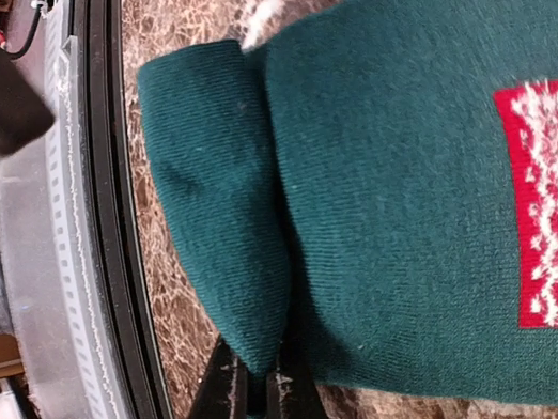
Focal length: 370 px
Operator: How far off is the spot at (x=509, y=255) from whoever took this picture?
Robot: Looks like 51 mm.
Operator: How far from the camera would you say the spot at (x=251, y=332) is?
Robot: Close to 71 mm.
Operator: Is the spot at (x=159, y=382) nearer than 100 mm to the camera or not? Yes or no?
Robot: no
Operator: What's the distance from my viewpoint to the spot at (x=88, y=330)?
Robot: 195 mm from the camera.
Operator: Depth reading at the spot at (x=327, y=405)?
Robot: Roughly 88 mm.
